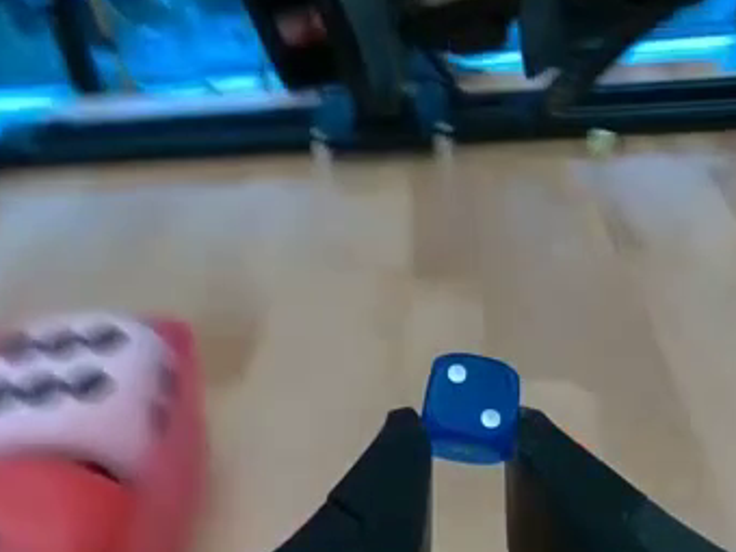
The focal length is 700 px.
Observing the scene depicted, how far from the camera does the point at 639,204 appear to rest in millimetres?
517

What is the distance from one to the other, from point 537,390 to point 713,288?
0.148 m

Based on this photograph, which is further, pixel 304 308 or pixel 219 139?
pixel 219 139

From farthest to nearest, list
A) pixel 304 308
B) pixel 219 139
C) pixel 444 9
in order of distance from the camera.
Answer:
pixel 219 139, pixel 304 308, pixel 444 9

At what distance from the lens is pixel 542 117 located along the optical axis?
608mm

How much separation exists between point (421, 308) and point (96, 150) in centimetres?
36.6

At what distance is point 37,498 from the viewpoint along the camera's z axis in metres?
0.220

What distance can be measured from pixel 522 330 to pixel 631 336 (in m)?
0.061

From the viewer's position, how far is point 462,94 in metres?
0.637

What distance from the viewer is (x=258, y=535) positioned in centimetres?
30.1

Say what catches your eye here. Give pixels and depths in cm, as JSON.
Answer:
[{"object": "small blue die", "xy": [470, 405], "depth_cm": 9.9}]

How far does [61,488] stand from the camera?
0.735ft

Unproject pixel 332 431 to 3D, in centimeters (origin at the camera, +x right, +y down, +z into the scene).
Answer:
(-1.8, 7.9, 35.0)

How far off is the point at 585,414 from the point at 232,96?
482 millimetres

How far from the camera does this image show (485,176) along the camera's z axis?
0.567m

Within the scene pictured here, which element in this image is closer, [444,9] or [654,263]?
[444,9]

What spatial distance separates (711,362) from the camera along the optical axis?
37.4 cm

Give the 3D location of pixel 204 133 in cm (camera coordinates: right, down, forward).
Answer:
(-14.5, -12.6, 63.4)
